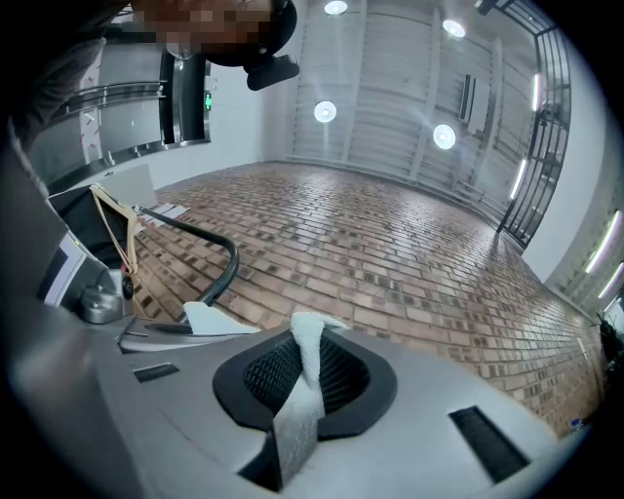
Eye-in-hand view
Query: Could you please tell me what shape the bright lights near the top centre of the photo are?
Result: Round, like discs
Query: I need to know which of the spot @ (312, 336) and the rail @ (233, 257) is farther from the camera.
Result: the rail
Query: distance from the surface at (378, 146) to the spot @ (312, 336)?
Result: 15.2 feet
Query: Assess if the surface at (236, 172) is at a larger distance from the camera than the surface at (416, 127).
Result: no
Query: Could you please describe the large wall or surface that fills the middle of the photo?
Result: It is a large surface with a brick pattern in brown and reddish tones.
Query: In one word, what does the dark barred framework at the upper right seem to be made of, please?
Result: Metal
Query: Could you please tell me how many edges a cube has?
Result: A cube has 12 edges.
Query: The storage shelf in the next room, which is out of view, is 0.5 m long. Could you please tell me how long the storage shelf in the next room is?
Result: The storage shelf in the next room is 0.5 m long.
